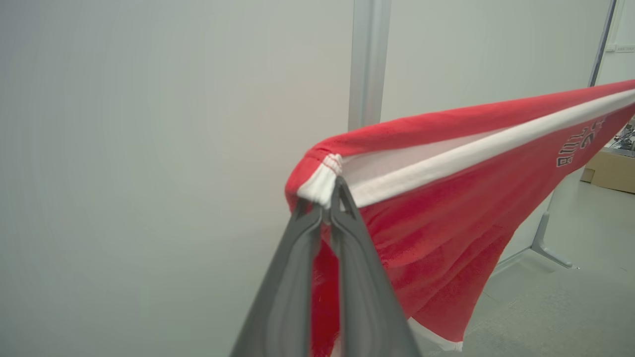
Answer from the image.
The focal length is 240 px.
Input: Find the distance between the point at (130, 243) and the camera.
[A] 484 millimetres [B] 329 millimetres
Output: B
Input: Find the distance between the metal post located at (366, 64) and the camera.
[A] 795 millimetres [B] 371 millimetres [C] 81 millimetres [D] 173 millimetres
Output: B
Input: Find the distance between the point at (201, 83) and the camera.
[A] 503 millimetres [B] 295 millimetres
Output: B
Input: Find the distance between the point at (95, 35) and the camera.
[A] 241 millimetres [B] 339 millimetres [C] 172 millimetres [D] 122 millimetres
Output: A
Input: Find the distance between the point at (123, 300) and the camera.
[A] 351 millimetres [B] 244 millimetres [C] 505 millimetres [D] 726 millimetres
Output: A
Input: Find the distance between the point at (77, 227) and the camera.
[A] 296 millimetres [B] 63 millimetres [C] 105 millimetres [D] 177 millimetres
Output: A
